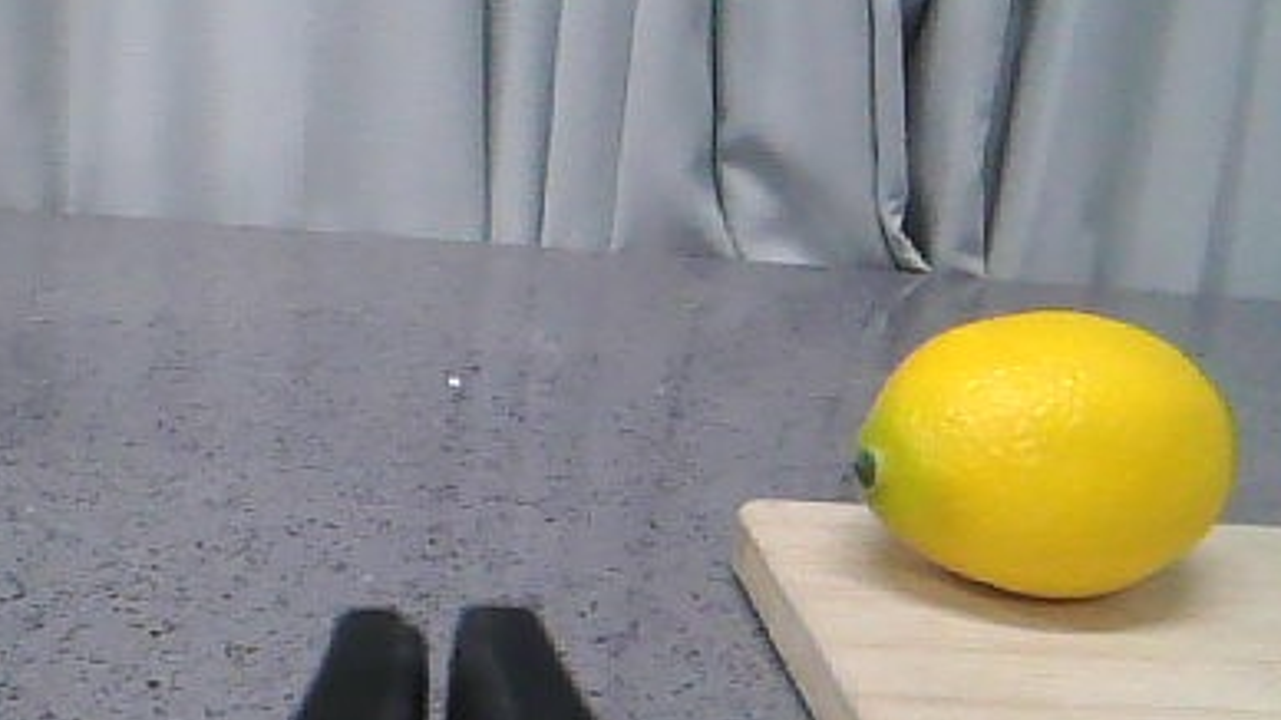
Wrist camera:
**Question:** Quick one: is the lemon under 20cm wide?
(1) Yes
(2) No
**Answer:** (1)

